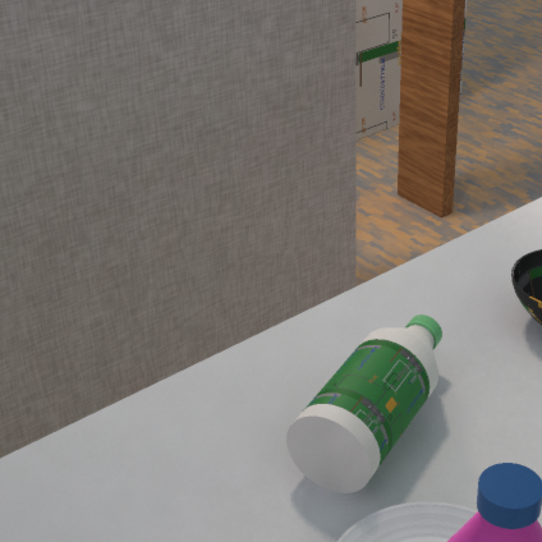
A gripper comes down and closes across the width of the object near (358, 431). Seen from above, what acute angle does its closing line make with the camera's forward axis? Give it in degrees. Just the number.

59

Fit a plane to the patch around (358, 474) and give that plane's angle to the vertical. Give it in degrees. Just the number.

0

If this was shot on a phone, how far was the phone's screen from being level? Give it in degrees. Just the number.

58

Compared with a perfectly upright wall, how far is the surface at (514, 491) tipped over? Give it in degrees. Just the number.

90

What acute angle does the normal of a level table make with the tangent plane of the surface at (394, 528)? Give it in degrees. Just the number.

67

